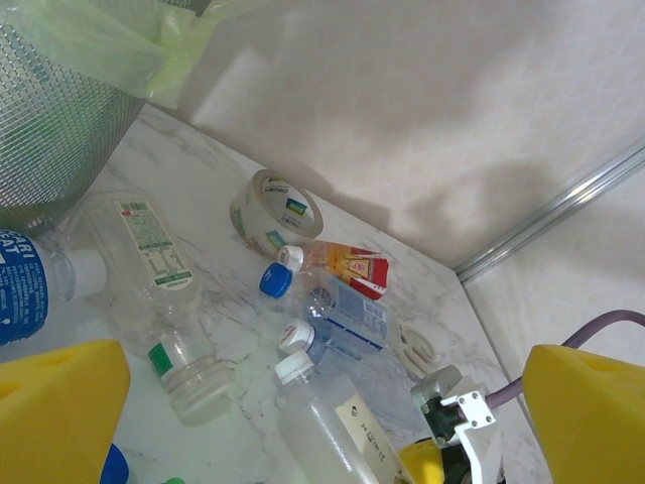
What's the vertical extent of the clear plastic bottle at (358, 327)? It's 5.8 centimeters tall.
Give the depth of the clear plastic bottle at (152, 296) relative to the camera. 25.4 centimeters or so.
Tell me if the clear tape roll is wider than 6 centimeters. yes
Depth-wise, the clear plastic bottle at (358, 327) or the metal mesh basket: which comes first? The metal mesh basket.
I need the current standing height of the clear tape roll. It's 4.8 centimeters tall.
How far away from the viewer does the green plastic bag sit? I'd say 18.1 centimeters.
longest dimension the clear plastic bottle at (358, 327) 16.2 centimeters end to end.
